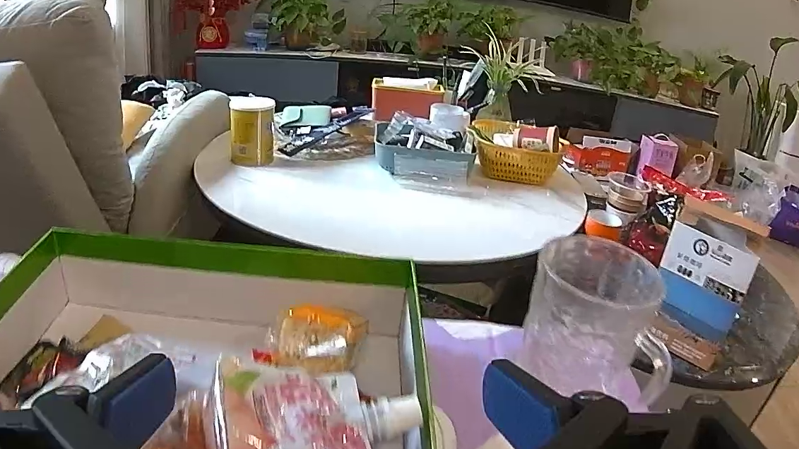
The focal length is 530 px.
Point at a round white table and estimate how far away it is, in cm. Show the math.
Location: (381, 205)
Opposite edges: (199, 187), (577, 226)
Apparent size = √((577 − 199)² + (226 − 187)²) = 380 px
Real size ≈ 63.4 cm
Distance = focal length × real size / apparent size = 530 × 63.4 / 380 = 88.4 cm
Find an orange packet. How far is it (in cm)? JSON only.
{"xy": [319, 337], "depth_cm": 28.8}
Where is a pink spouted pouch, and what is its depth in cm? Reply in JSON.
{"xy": [297, 423], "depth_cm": 21.4}
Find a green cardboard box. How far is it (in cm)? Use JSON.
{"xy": [218, 256], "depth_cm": 36.1}
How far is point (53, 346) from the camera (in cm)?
30.8
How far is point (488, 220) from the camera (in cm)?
79.5
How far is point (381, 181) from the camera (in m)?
0.904
